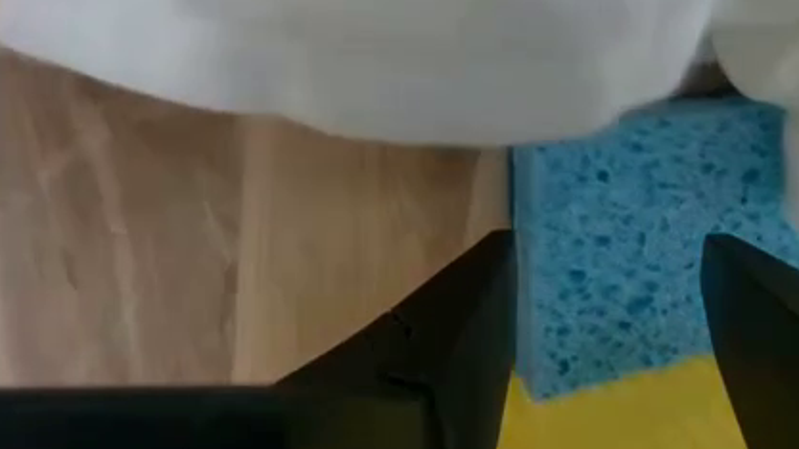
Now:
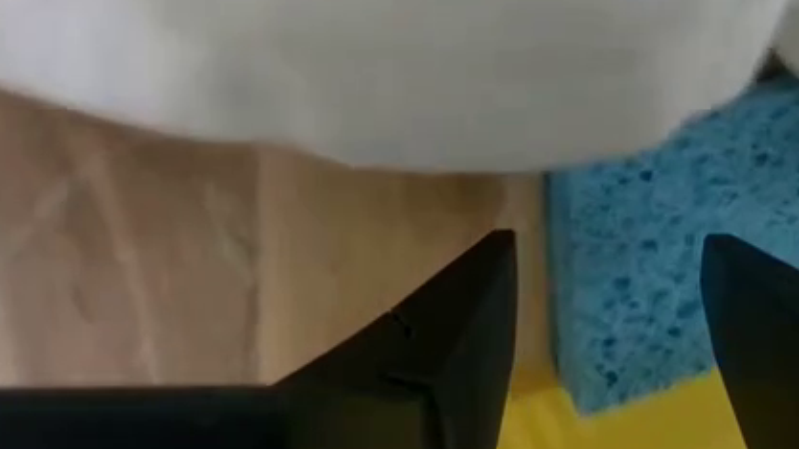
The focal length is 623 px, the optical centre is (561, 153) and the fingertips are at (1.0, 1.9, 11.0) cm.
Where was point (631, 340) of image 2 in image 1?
[583, 331]
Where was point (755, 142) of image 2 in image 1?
[703, 152]
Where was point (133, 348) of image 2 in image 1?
[114, 318]
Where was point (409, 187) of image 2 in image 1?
[383, 159]
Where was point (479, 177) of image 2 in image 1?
[450, 151]
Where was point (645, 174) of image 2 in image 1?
[601, 174]
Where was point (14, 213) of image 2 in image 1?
[17, 181]
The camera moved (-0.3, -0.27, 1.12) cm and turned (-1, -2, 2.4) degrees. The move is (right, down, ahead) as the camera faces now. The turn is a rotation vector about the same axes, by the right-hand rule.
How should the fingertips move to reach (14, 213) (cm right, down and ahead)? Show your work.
Match in image 1: (17, 181)
Lens distortion: small
Without the rotation = (17, 181) rotated by (1, 2, -2.4) degrees = (56, 191)
Shift in x = 56 - 14 = 42 px
Pixels from centre = 56 - 561 = -505 px
Depth = (focal length * move right - pixels from centre * move ahead) / shift = (623 * (-0.3) - (-505) * 1.12) / 42 = (-186.9 - (-565.6)) / 42 = 378.7 / 42 = 9.0 cm
Right of the camera = (x - centre x) * depth / focal length = (14 - 561) * 9.0 / 623 = -7.9 cm
Down from the camera = (y - centre y) * depth / focal length = (213 - 153) * 9.0 / 623 = 0.9 cm
Offset = (right, down, depth) - fingertips = (-7.9, 0.9, 9.0) - (1.0, 1.9, 11.0) = (-8.9, -1.0, -2.0) cm
Between the fingers? no
